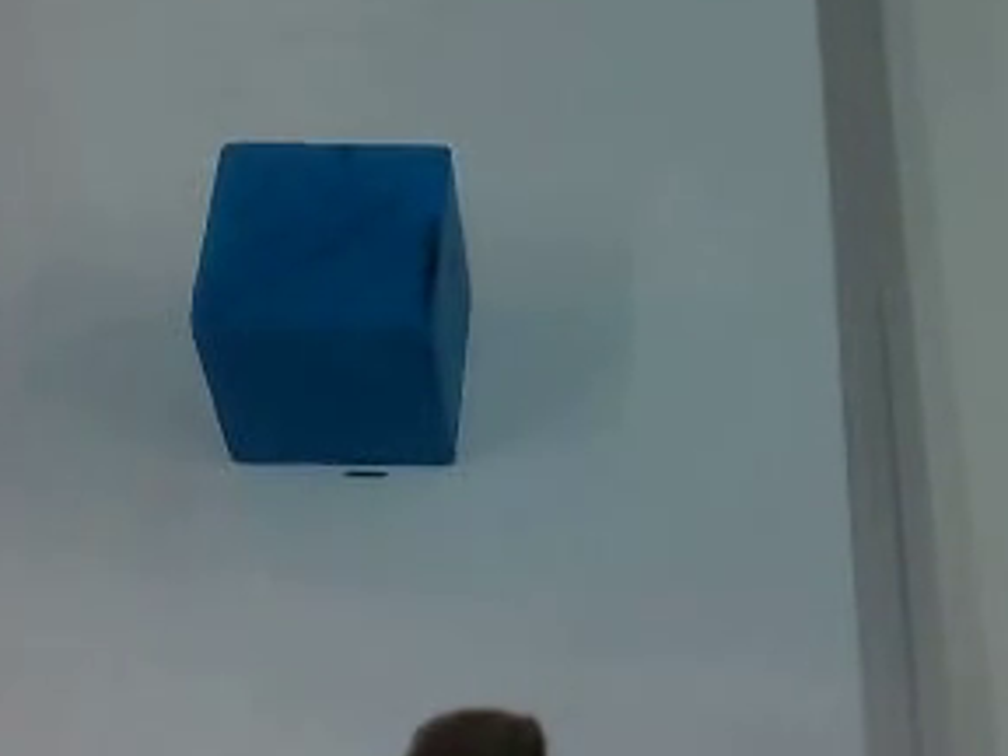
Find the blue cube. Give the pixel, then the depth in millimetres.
337,295, 414 mm
